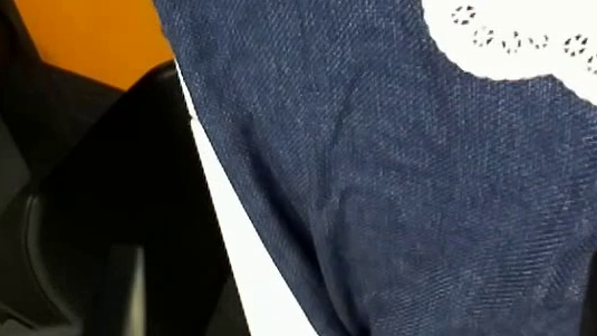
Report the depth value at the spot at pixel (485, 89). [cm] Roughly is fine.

52 cm

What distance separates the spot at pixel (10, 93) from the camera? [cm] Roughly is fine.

260 cm

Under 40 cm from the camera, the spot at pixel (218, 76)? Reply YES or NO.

NO

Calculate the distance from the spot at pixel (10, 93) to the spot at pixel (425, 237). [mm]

2221 mm

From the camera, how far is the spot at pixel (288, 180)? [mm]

712 mm

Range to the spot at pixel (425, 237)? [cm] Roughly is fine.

66 cm

